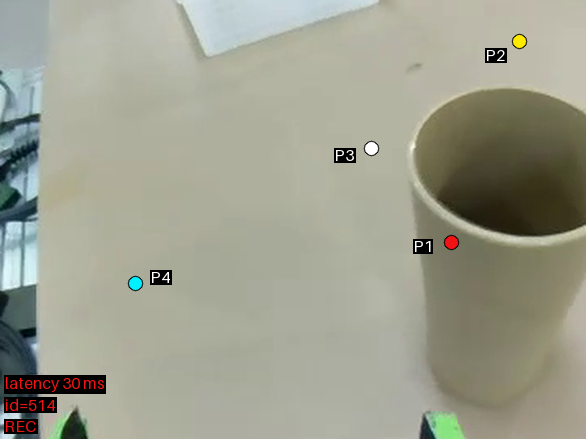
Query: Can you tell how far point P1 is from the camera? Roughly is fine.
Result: 22 cm
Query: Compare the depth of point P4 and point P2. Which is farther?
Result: point P2
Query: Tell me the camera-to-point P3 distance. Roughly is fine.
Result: 46 cm
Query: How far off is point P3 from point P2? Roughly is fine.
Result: 20 cm
